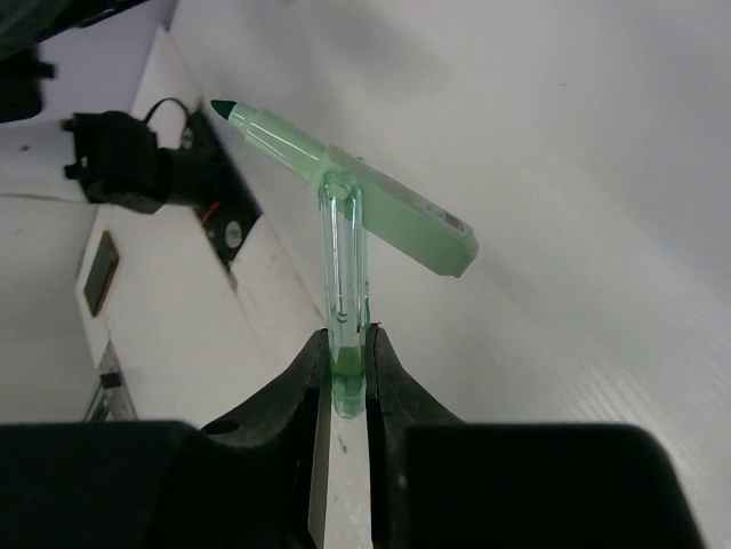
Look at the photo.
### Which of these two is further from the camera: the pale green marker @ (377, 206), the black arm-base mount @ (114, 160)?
That would be the black arm-base mount.

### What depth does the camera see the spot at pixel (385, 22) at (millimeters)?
The depth is 347 mm.

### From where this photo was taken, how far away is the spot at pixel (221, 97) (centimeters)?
52.5 cm from the camera.

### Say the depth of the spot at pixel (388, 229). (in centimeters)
It's about 12.2 cm away.

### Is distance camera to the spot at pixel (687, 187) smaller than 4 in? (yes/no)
No.

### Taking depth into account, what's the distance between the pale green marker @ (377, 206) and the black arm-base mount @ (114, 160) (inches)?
It comes to 15.3 in.

